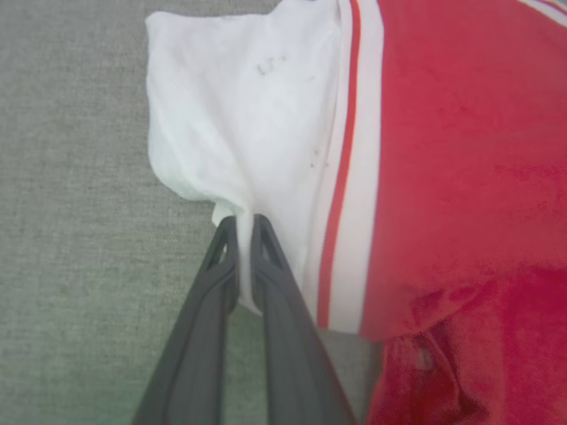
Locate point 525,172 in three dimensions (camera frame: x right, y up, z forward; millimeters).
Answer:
(95, 16, 118)

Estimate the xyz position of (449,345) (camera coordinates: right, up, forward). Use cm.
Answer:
(5.7, -4.6, 10.3)

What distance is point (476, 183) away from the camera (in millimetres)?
116

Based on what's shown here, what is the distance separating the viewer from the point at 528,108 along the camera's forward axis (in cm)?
12.6

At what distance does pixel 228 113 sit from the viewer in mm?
111

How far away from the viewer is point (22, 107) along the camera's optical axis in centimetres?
11.4

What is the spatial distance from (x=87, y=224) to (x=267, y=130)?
79mm

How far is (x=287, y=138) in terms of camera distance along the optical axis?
11.1cm

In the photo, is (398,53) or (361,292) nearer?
(361,292)

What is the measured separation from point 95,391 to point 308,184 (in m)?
0.106

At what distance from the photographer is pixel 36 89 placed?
117 millimetres

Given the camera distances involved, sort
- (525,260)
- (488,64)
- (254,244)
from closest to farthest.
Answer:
(254,244) → (525,260) → (488,64)

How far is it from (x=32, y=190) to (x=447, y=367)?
0.551ft

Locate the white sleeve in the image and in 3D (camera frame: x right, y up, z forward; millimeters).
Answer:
[236,106], at (-19, 42, 113)

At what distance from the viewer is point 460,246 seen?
109mm

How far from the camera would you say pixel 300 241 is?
105mm

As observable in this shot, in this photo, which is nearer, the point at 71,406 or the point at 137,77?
the point at 71,406

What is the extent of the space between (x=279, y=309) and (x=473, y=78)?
13.3 centimetres
